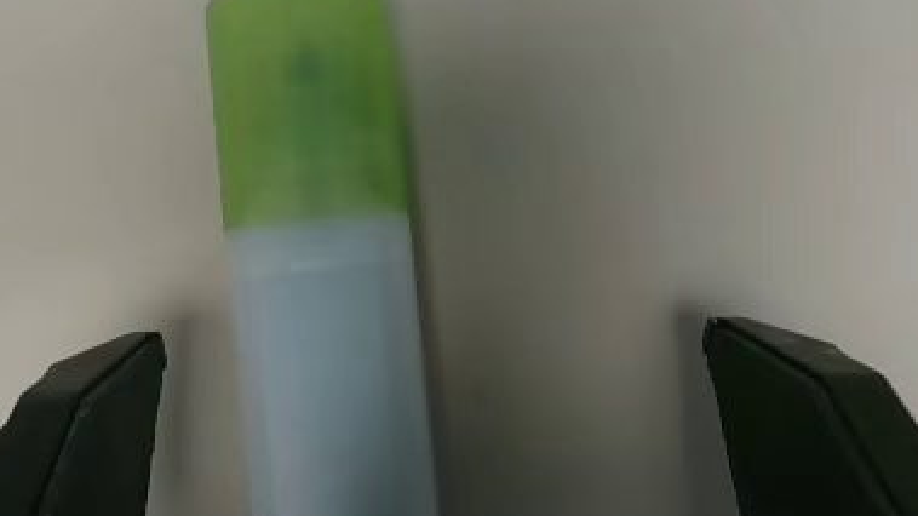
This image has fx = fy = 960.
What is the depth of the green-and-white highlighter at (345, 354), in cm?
13.2
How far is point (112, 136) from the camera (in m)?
0.14
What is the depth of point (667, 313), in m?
0.13
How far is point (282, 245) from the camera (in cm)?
13.1
